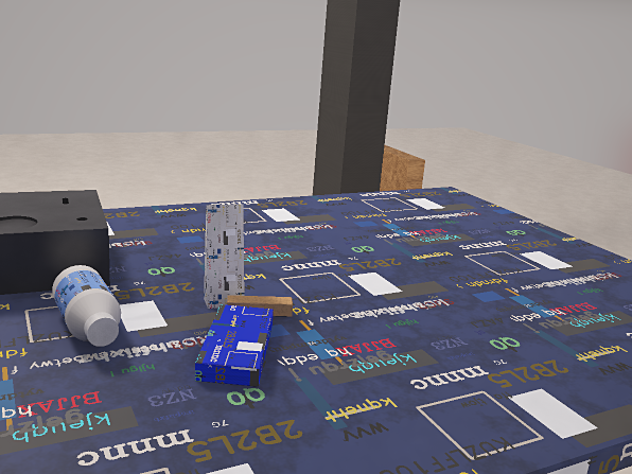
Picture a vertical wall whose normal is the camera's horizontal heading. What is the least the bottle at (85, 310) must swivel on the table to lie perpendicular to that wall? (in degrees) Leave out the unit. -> 33
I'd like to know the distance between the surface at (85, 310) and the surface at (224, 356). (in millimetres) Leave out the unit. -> 145
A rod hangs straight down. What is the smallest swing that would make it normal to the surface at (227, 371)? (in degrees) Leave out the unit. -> 89
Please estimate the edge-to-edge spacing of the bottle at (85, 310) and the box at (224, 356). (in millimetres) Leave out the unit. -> 83
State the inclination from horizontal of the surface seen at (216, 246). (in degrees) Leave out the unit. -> 77
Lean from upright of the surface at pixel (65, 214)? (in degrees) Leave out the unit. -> 90
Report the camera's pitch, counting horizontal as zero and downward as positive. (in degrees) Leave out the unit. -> 19
